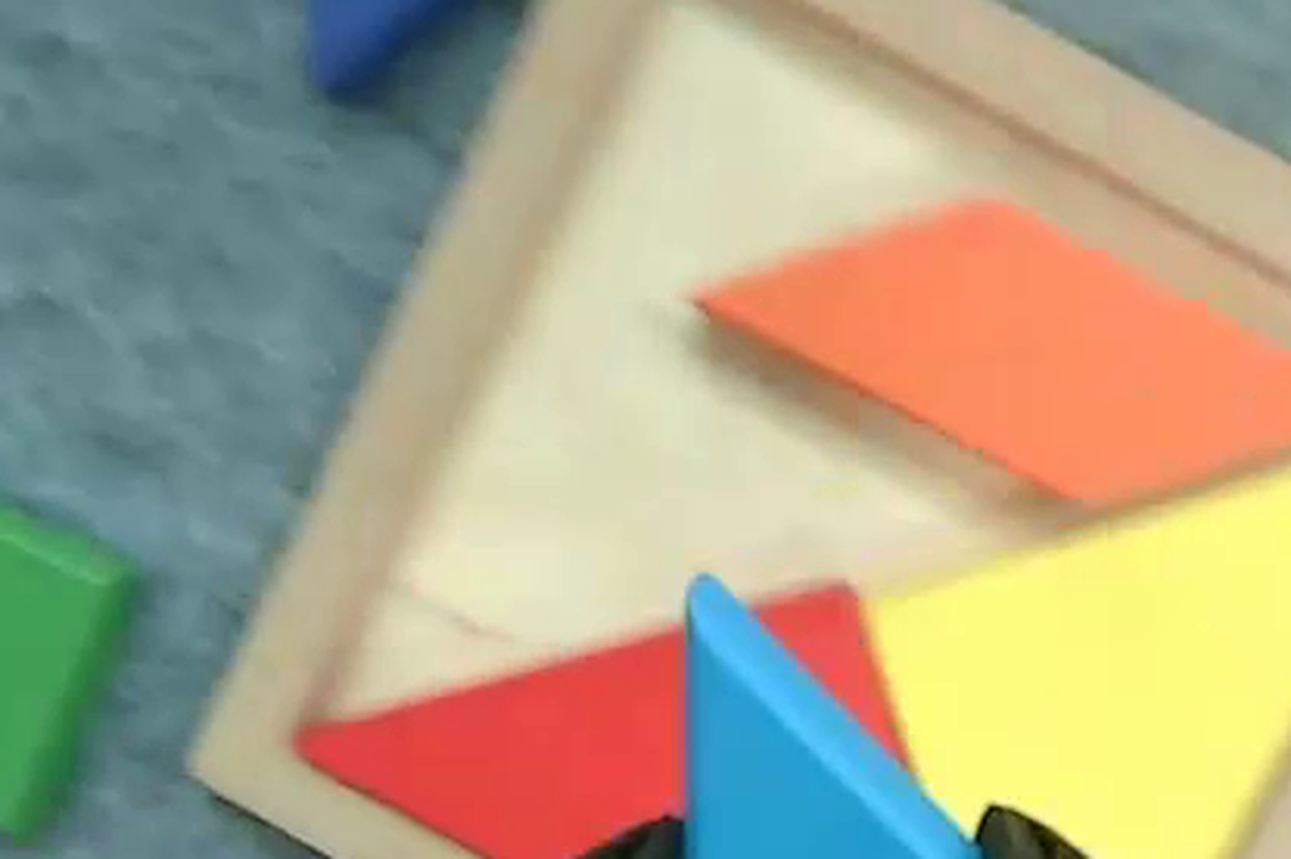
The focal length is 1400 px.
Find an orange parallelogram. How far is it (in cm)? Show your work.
Position in the image: (1037, 347)
Opposite edges: (981, 452), (1086, 247)
Span in the image = √((1086 − 981)² + (452 − 247)²) = 230 px
True span ≈ 2.5 cm
Distance from the camera = focal length × true span ÷ span in the image = 1400 × 2.5 ÷ 230 = 15.2 cm
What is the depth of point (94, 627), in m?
0.16
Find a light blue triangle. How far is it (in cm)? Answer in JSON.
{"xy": [782, 823], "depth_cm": 11.2}
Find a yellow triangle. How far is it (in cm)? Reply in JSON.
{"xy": [1155, 670], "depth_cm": 15.7}
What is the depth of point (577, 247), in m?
0.16
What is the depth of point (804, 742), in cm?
11.0
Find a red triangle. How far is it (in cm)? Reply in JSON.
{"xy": [511, 745], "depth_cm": 16.2}
